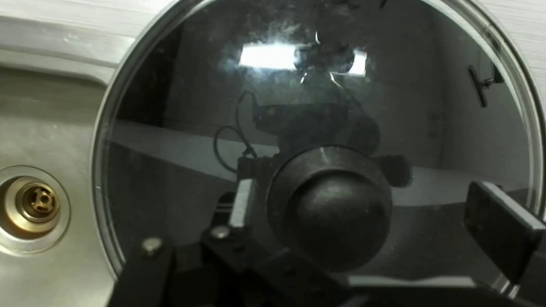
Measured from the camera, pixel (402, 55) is 206 millimetres away.
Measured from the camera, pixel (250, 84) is 208 millimetres away.
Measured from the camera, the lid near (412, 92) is 209 millimetres away.
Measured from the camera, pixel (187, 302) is 113 millimetres away.
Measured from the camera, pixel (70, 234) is 512 millimetres away.
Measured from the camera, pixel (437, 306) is 89 millimetres away.
